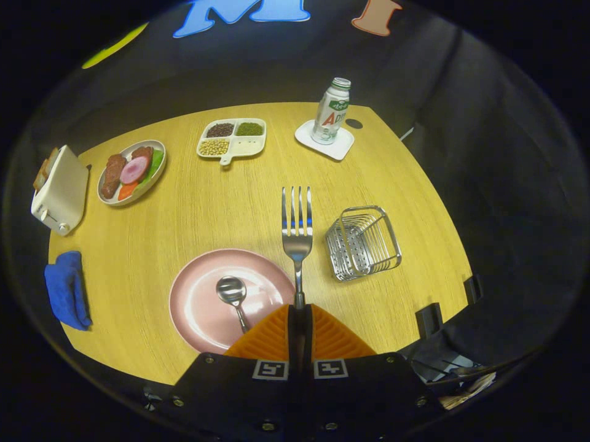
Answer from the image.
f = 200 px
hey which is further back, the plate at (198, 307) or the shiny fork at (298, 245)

The plate.

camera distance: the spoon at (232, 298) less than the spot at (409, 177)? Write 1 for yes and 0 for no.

1

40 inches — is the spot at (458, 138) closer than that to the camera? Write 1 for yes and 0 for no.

1

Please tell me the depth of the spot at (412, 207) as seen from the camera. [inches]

16.0 inches.

